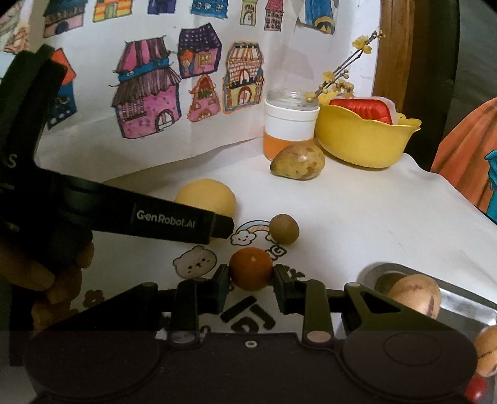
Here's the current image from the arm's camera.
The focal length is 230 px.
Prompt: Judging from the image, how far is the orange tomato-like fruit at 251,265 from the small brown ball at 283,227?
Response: ~8.5 cm.

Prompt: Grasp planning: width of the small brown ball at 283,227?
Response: ~2.6 cm.

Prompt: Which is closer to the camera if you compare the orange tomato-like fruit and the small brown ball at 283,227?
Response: The orange tomato-like fruit.

